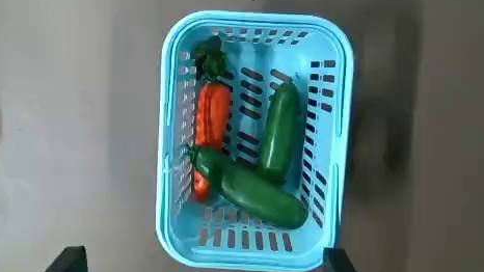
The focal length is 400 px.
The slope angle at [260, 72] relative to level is 1°.
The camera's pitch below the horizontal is 80°.
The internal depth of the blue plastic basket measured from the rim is 16 cm.
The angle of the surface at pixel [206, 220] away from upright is 4°.
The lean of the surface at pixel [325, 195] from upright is 5°.
